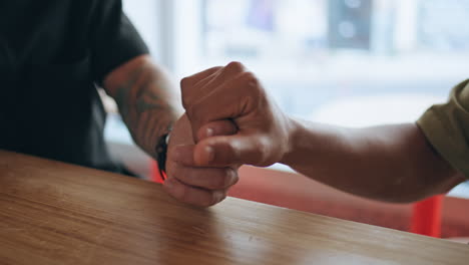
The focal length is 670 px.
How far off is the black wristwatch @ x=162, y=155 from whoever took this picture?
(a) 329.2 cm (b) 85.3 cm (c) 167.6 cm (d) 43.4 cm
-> (b) 85.3 cm
